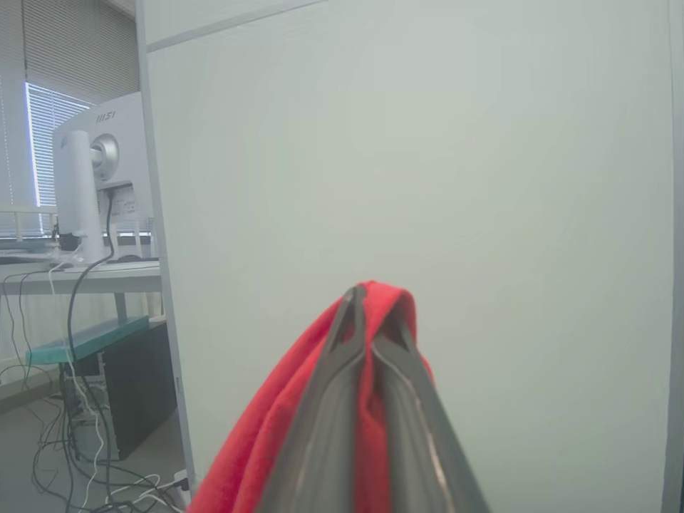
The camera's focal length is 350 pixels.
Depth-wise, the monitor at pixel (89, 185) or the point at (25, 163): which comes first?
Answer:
The monitor at pixel (89, 185) is nearer the lens.
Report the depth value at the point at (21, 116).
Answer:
Roughly 255.5 cm from the viewpoint.
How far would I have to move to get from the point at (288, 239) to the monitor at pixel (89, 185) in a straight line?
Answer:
About 73.1 cm, straight-line.
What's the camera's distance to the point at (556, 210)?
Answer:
Maybe 52.7 cm.
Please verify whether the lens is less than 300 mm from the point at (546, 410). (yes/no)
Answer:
no
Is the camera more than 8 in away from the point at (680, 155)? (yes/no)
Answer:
yes
